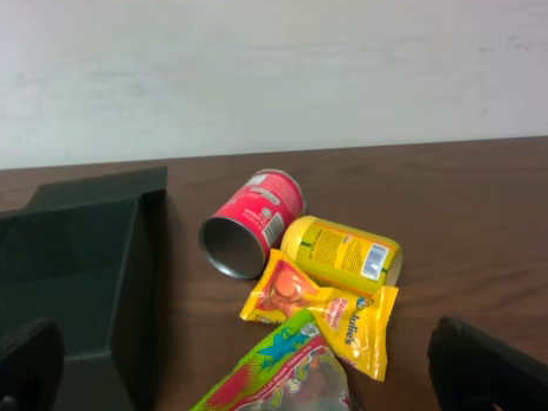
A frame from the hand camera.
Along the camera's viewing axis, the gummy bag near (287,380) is 23.4 centimeters out.
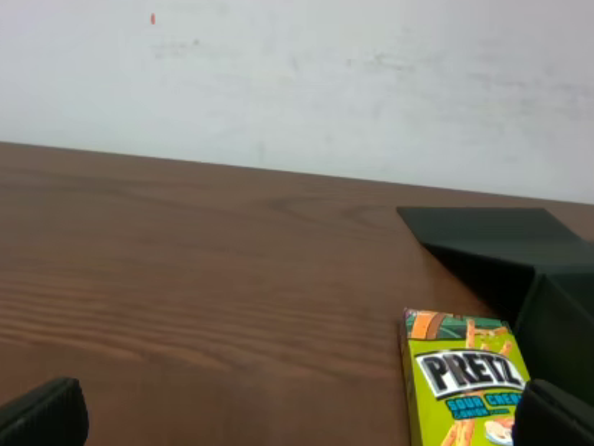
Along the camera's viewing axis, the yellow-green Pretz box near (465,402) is 26.8 centimeters out.
